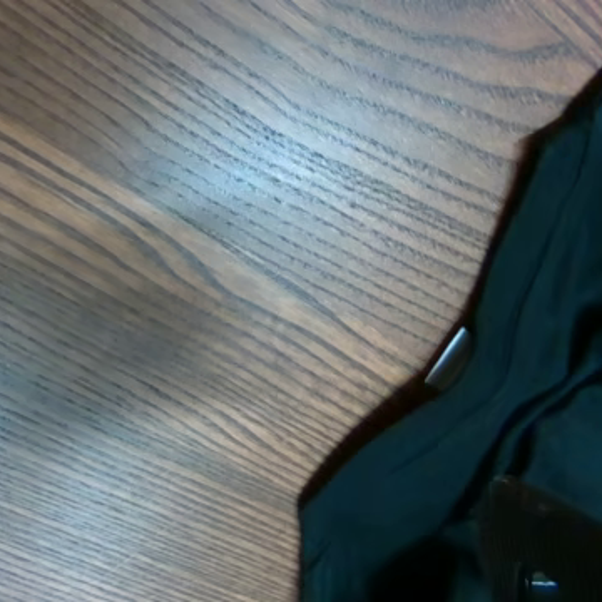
The forward distance from the fingertips along the gripper's axis to the garment at 601,402 is 4.6 inches.
For alignment with the garment at 601,402, the direction of travel is right.
